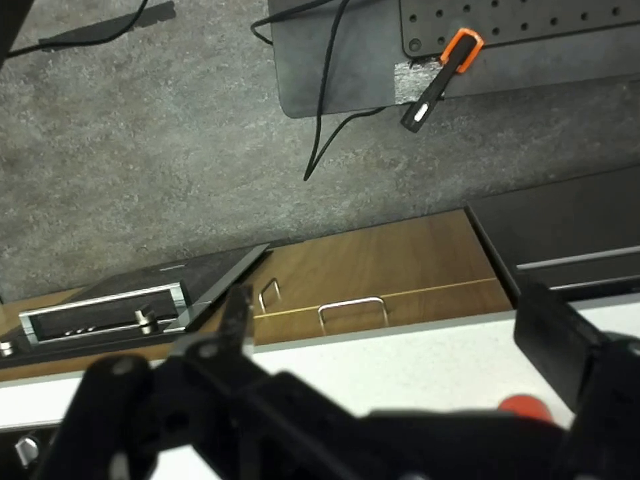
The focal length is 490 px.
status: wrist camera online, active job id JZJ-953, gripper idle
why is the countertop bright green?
the countertop is actually white, not green.
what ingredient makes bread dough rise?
yeast
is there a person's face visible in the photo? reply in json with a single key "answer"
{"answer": "no"}
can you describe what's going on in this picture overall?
it's a view from above of what looks like a kitchen area, with a white countertop, wooden cabinet fronts and an oven over a mottled grey floor. a dark flat panel with a black and orange clamp-like tool on it sits across from the cabinets, with black cables hanging nearby. part of the black gripper fills the bottom of the view.
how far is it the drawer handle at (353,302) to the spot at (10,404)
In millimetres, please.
623 mm
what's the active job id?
the active job id is JZJ-953.
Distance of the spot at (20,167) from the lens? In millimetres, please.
1788 mm
